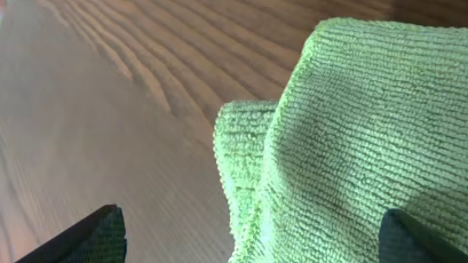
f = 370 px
To center on the cloth at (444, 124), the arm must translate right.
